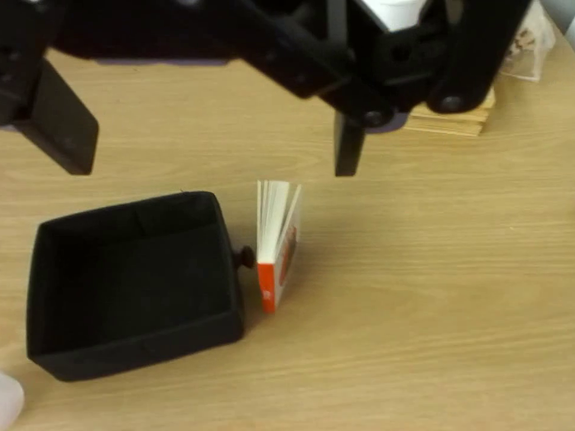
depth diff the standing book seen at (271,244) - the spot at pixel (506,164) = -17.9 centimetres
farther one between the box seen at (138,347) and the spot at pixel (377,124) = the box seen at (138,347)
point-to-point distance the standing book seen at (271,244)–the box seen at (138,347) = 14.2 centimetres
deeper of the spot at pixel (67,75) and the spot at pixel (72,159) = the spot at pixel (67,75)
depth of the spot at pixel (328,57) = 8.9 centimetres
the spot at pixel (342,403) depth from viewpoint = 39.0 centimetres
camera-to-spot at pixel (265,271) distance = 36.6 centimetres
